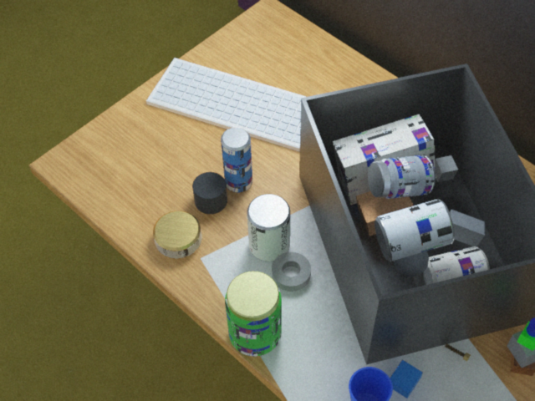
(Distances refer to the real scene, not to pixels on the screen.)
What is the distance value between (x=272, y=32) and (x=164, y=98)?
303 mm

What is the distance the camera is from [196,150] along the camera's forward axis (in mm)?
1629

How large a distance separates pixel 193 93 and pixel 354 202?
0.429m

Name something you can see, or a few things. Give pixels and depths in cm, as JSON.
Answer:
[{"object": "jar", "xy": [401, 177], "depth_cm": 138.1}]

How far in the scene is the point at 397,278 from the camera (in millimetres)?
1454

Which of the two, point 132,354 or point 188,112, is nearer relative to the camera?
point 188,112

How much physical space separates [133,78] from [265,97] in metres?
1.316

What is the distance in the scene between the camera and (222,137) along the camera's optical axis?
147.4 centimetres

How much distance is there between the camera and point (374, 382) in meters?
1.306

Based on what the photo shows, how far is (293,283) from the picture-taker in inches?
56.41

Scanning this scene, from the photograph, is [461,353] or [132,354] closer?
[461,353]

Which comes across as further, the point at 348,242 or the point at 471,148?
the point at 471,148

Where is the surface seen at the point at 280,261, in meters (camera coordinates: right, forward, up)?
(0.023, 1.459, -0.106)

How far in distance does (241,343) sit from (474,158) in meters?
0.535

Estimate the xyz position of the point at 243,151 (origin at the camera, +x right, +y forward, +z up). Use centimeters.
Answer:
(-4.2, 146.9, 8.6)

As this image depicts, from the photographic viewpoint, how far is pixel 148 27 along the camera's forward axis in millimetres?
3042

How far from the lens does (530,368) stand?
1.331 metres

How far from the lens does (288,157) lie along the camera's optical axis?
161.5 centimetres
